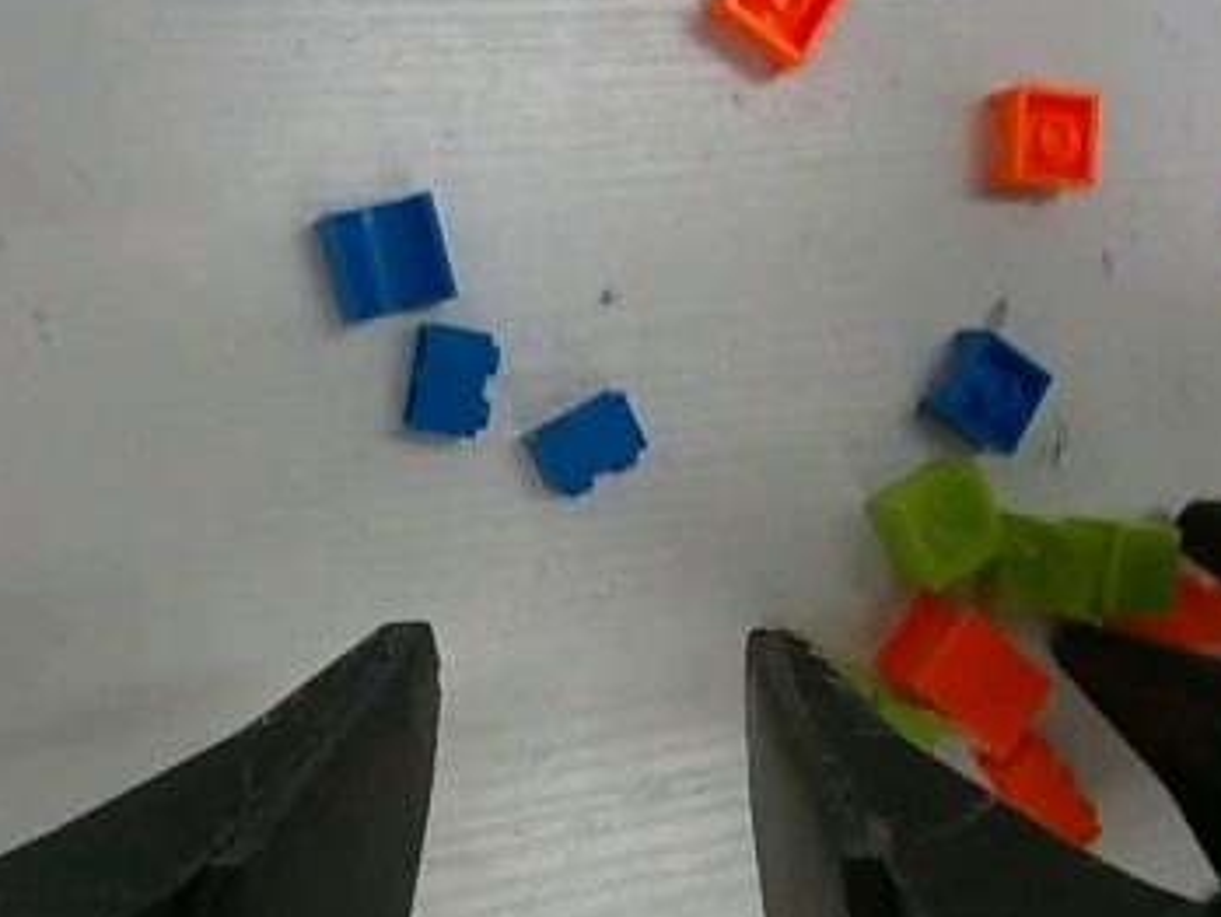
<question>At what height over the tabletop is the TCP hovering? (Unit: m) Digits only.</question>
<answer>0.065</answer>
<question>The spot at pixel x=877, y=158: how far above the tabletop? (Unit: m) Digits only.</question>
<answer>0.000</answer>
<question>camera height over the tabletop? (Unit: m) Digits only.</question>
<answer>0.205</answer>
